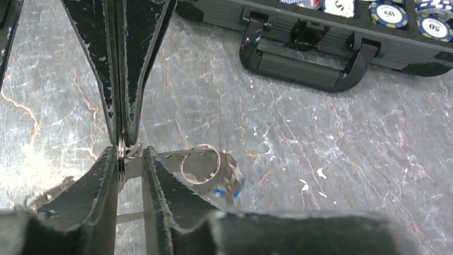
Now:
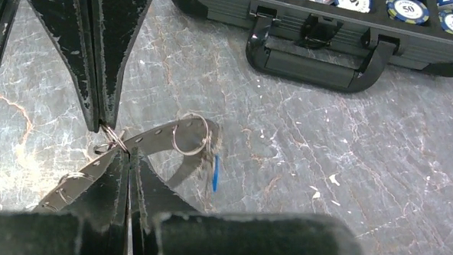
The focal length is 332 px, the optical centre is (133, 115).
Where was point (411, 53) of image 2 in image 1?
[391, 54]
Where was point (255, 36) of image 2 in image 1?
[248, 39]
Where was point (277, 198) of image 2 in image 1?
[269, 191]
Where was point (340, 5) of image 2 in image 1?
[326, 10]
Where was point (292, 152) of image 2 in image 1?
[283, 148]
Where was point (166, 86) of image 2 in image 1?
[165, 87]
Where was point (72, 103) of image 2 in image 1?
[76, 105]
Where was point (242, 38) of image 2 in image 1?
[235, 41]
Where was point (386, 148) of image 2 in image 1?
[368, 143]
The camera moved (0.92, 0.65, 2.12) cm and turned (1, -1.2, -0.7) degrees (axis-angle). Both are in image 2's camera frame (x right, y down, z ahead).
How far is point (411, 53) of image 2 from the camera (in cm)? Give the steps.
In image 1: (391, 54)
Lens distortion: small
Without the rotation = (391, 54) rotated by (-1, 1.2, 0.7) degrees = (402, 62)
Shift in x = 402 - 411 = -9 px, too small to triangulate
Estimated depth ~ 34.0 cm
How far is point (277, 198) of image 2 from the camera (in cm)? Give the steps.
In image 1: (269, 191)
Lens distortion: small
Without the rotation = (269, 191) rotated by (-1, 1.2, 0.7) degrees = (277, 200)
Shift in y = 200 - 198 = 2 px, too small to triangulate
Estimated depth ~ 30.5 cm
